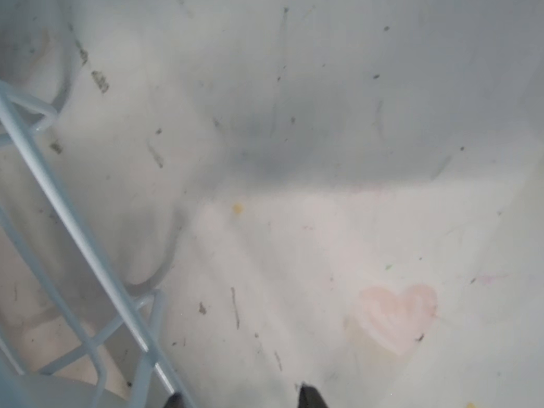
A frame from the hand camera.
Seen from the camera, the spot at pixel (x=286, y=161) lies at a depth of 15.2 cm.
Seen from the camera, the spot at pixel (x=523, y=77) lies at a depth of 15.8 cm.
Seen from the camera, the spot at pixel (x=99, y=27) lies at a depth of 13.7 cm.
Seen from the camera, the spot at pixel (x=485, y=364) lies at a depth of 17.6 cm.
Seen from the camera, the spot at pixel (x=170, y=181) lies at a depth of 14.8 cm.
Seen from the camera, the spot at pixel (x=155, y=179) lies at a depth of 14.7 cm.
